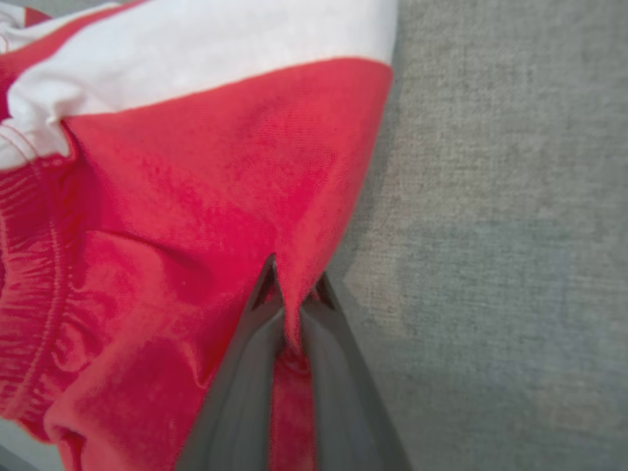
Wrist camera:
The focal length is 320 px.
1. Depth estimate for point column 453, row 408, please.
94 millimeters
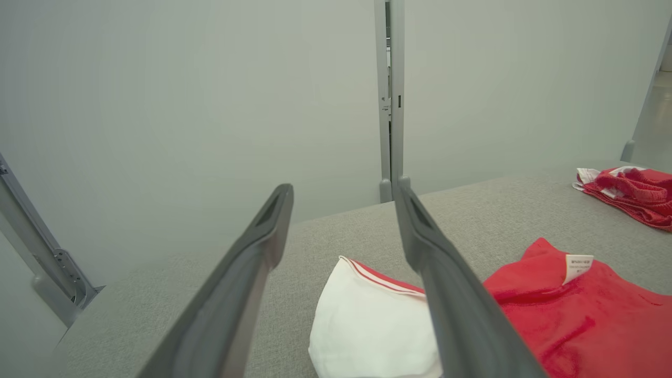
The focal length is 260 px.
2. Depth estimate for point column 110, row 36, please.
538 millimeters
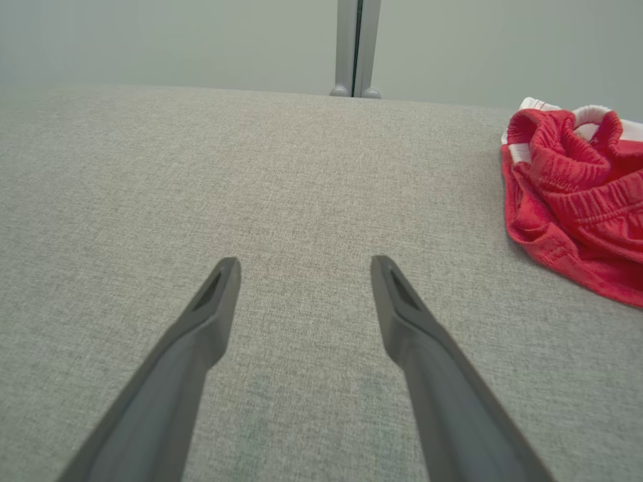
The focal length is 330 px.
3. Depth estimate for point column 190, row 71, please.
729 millimeters
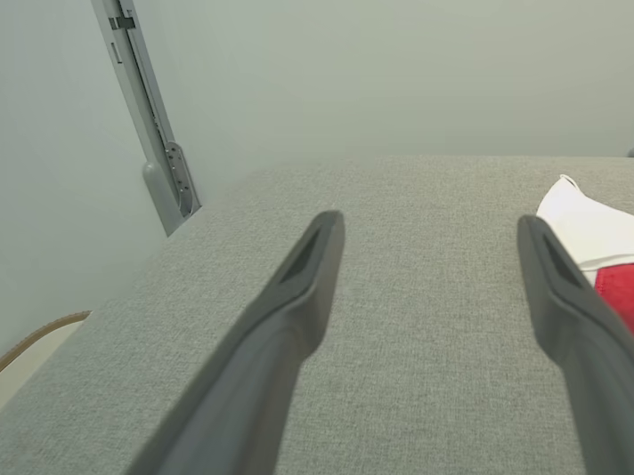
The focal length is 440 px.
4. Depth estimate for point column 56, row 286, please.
723 millimeters
